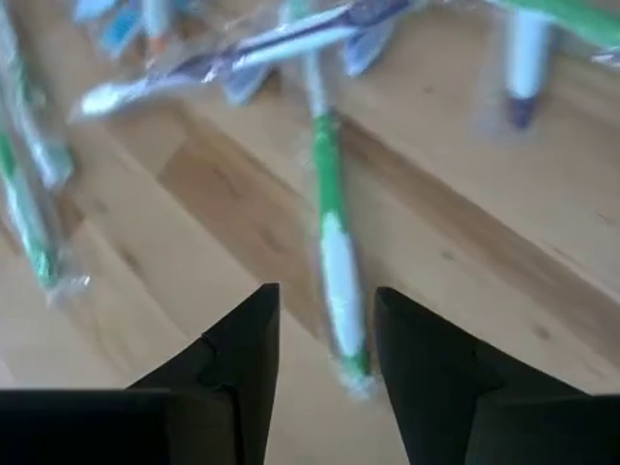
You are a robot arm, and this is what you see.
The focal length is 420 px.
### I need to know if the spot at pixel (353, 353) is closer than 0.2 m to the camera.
yes

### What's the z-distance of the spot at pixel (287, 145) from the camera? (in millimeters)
208

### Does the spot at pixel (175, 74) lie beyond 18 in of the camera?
no

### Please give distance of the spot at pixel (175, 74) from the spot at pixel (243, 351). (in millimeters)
190

